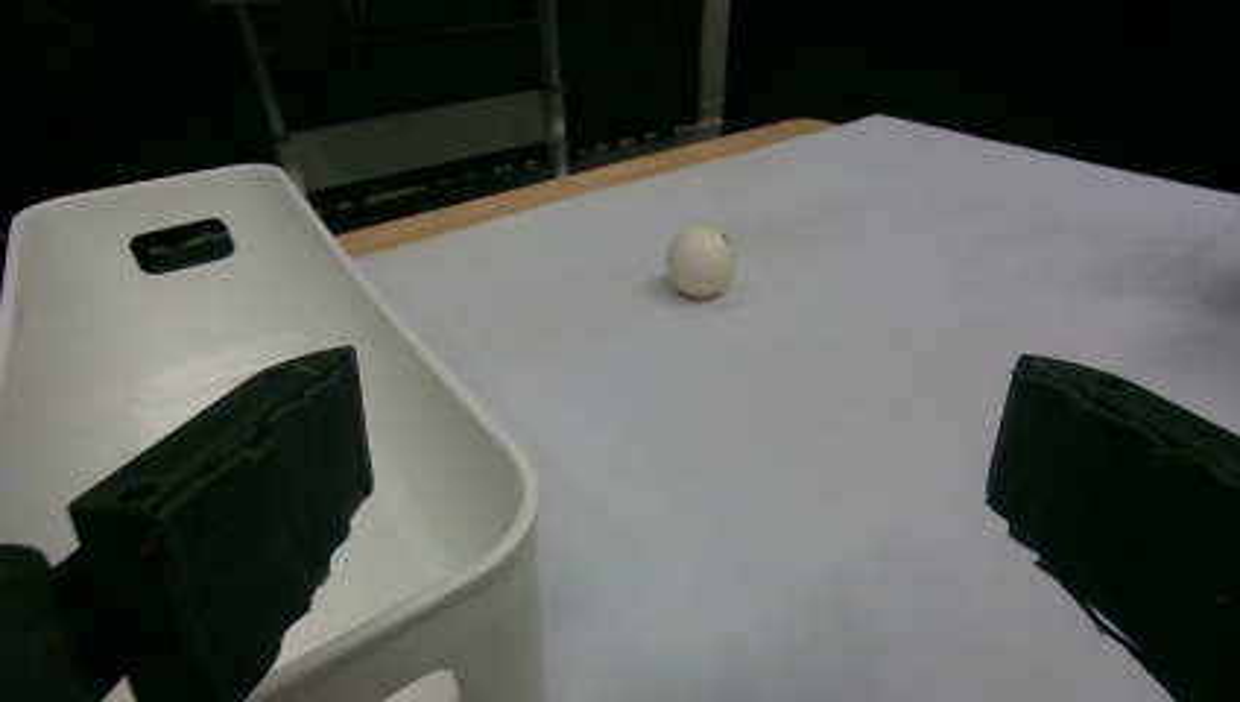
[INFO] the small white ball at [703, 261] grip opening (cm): 3.8
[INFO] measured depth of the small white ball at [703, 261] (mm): 356
